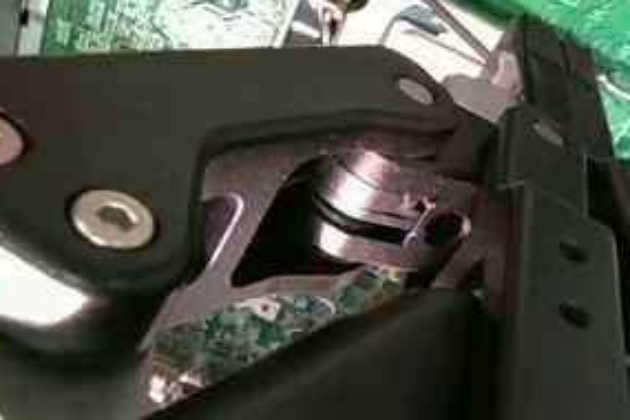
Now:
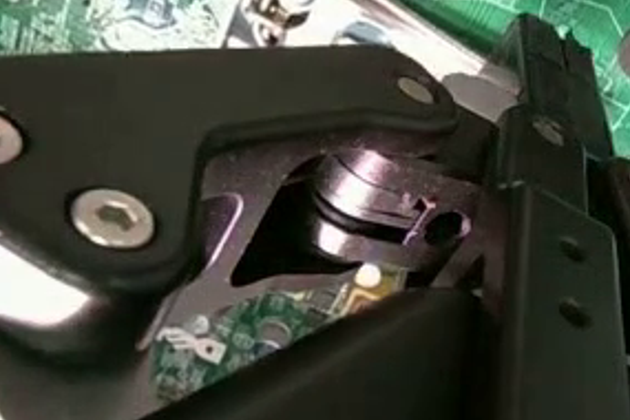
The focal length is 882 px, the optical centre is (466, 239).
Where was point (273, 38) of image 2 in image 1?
[333, 21]
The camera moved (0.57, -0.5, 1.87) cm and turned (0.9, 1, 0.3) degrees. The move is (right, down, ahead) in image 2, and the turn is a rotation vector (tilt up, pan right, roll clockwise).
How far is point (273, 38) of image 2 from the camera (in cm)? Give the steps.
Match in image 1: (333, 21)
Lens distortion: small
Without the rotation = (333, 21) rotated by (-0.9, -1, -0.3) degrees = (317, 36)
Disparity in x = 317 - 273 = 44 px
Pixels from centre = 317 - 466 = -149 px
Depth = (focal length × move right - pixels from centre × move ahead) / disparity = (882 × 0.57 - (-149) × 1.87) / 44 = (502.74 - (-278.63)) / 44 = 781.37 / 44 = 17.8 cm
